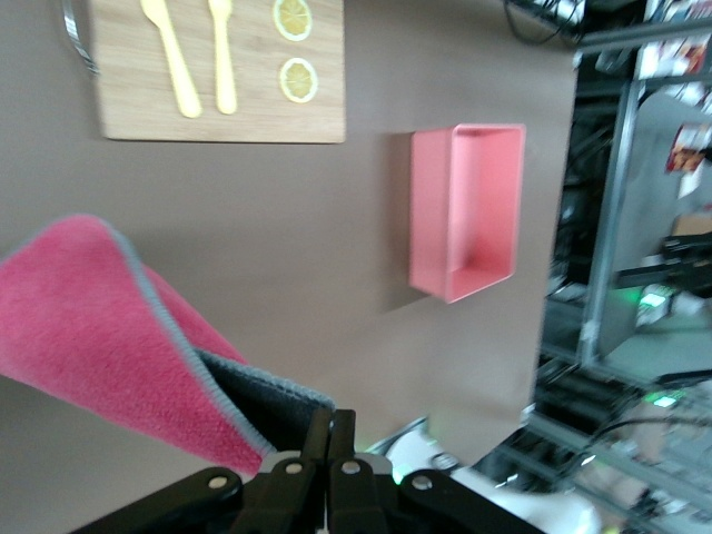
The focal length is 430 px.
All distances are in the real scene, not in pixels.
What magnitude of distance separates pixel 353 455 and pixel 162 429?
77mm

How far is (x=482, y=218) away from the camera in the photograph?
0.998m

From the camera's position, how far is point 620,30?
114.3cm

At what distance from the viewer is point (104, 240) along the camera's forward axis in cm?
20.2

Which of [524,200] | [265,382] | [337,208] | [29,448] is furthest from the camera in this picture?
[524,200]

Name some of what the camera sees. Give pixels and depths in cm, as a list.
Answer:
- cloth (106, 334): 17.1 cm

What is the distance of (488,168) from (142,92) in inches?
28.20

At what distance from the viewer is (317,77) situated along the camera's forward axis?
2.067 ft

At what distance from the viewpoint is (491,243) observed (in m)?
0.997

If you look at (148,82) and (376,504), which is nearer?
(376,504)

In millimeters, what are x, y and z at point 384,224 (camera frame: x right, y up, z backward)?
(46, 88, -803)

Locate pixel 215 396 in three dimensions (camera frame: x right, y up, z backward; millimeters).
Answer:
(-52, -45, -156)

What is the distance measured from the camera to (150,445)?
1.886ft

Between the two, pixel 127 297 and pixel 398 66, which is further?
pixel 398 66

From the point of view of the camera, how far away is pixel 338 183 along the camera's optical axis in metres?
0.706

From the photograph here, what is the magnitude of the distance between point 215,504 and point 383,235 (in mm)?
718

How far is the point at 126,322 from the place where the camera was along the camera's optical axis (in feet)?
0.567

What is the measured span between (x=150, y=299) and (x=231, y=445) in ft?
0.233
